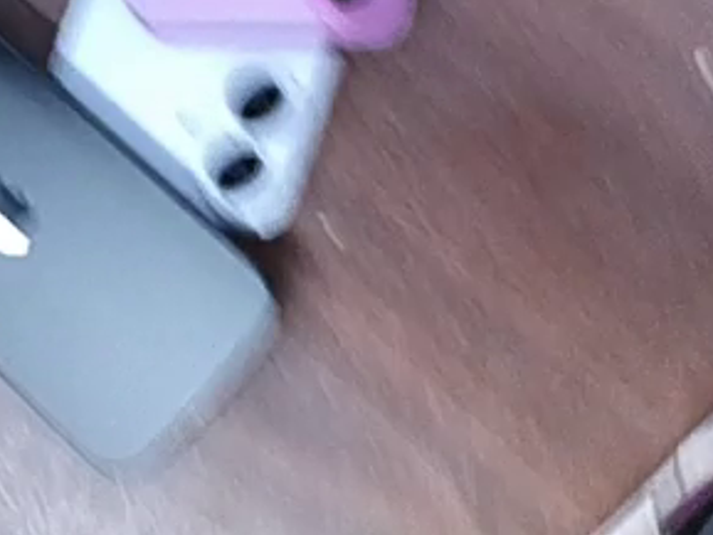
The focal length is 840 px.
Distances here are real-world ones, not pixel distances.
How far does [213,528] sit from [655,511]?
120mm

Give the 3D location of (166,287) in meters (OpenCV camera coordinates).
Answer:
(-0.047, 0.005, 0.203)

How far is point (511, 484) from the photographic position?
0.217 m

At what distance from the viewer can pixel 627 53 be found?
0.710ft

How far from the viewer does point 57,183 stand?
0.667 ft

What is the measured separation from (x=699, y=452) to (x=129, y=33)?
192mm

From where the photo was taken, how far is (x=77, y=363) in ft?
0.677

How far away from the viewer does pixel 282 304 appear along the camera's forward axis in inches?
8.53

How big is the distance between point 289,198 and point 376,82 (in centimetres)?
3.8

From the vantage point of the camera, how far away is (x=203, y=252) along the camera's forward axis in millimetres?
202

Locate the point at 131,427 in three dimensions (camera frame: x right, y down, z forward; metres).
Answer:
(-0.056, 0.042, 0.207)

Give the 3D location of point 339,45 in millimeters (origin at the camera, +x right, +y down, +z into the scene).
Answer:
(-4, -58, 215)

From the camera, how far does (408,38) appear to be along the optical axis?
216 millimetres

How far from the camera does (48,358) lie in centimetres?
20.7

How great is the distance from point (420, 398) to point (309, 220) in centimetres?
5.5

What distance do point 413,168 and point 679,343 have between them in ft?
0.285

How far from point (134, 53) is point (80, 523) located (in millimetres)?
131

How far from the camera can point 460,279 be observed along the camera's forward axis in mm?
217
